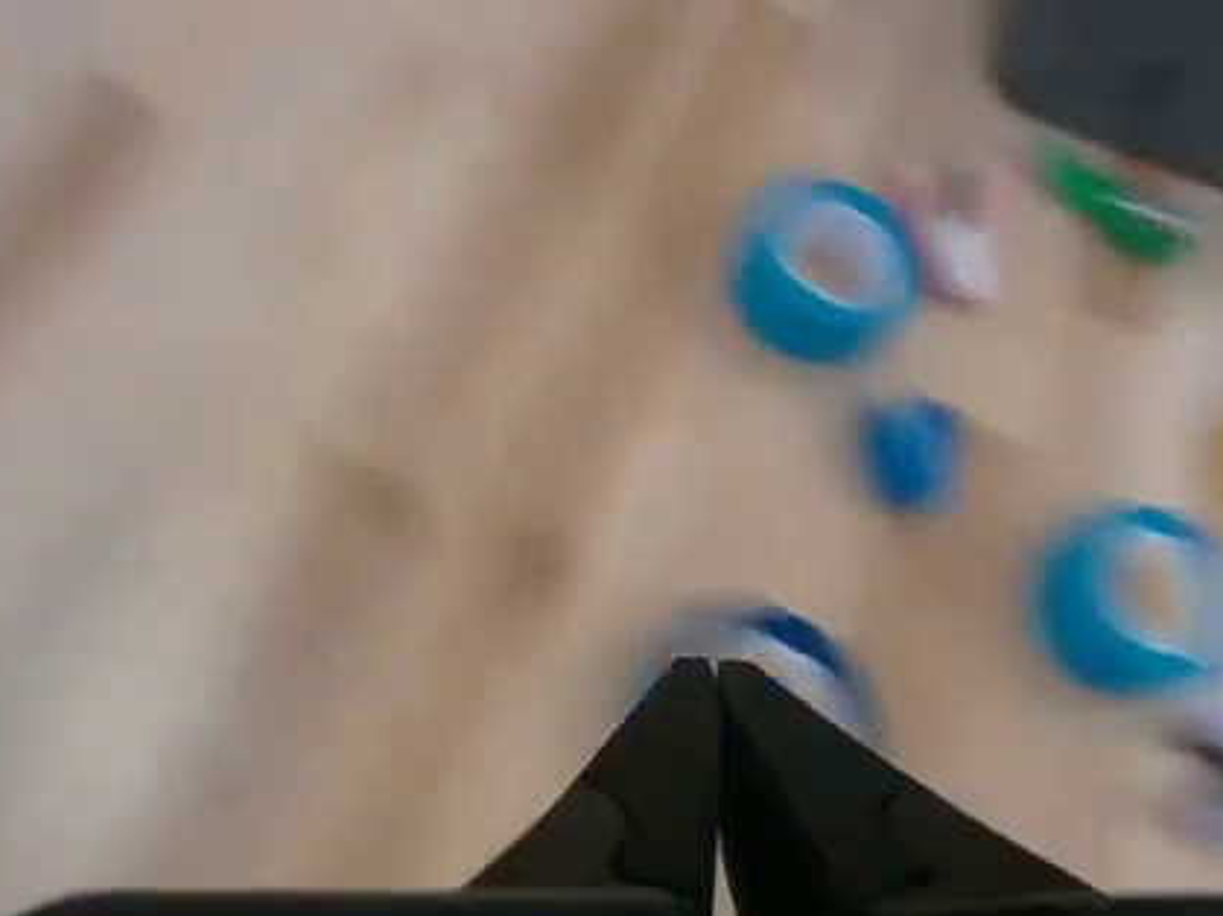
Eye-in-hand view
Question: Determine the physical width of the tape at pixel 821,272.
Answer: 2.5 in

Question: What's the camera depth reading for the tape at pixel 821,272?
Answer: 12.9 in

